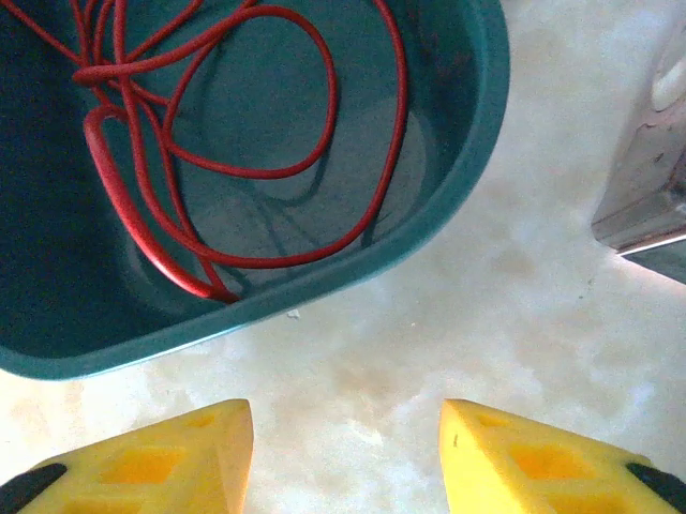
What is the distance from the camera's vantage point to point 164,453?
70 mm

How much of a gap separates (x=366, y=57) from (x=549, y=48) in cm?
6.6

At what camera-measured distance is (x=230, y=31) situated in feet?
0.579

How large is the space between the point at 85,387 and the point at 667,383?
215mm

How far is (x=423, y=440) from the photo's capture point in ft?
0.468

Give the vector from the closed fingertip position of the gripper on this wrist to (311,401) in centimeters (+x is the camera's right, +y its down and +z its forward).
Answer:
(-1.2, 1.6, 6.0)

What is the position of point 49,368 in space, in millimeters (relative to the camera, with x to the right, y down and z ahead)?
(-76, 28, 108)

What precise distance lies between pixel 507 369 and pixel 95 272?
0.526 ft

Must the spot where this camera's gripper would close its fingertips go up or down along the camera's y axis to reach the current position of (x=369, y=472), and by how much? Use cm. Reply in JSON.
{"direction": "down", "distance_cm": 3.8}

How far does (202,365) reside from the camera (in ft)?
0.544

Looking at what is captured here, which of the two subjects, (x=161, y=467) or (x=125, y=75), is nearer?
(x=161, y=467)

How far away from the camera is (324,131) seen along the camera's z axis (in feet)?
0.527

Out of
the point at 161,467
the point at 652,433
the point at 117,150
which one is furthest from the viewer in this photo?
the point at 117,150

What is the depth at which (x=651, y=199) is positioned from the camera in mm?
106

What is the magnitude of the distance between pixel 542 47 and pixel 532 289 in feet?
0.281

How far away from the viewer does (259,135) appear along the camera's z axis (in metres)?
0.168

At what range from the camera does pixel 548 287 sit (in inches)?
5.46

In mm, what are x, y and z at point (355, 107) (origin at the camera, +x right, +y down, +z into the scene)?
(5, -59, 161)

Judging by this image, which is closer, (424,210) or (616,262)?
(424,210)

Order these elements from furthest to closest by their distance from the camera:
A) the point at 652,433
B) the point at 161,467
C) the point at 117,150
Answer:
the point at 117,150
the point at 652,433
the point at 161,467

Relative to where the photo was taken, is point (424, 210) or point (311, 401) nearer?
point (424, 210)

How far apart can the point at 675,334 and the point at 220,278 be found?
156 mm

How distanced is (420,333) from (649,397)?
0.072 m

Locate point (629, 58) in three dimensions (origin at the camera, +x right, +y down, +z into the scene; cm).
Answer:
(9.6, -6.8, 14.0)

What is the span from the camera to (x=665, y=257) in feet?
0.372

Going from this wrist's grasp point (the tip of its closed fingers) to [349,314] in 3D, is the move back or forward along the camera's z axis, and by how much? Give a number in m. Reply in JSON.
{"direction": "forward", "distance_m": 0.060}

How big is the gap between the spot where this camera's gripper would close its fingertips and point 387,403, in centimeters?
5.8
